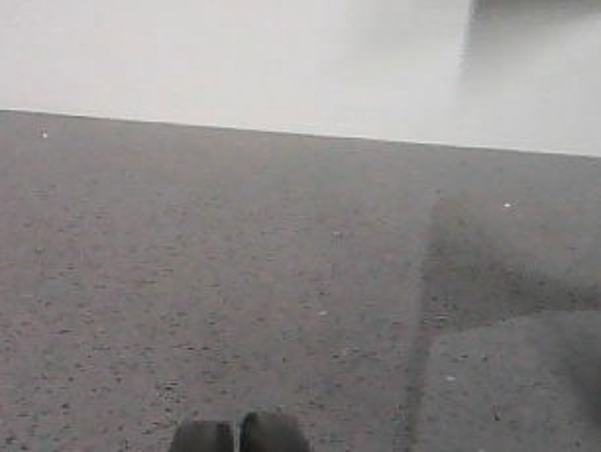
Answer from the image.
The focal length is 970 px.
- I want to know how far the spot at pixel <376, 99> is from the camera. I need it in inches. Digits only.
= 27.3
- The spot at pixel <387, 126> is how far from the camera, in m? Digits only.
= 0.700
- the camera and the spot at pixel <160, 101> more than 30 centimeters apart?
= yes
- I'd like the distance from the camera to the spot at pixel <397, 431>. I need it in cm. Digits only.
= 34.9
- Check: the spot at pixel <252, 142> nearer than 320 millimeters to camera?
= no
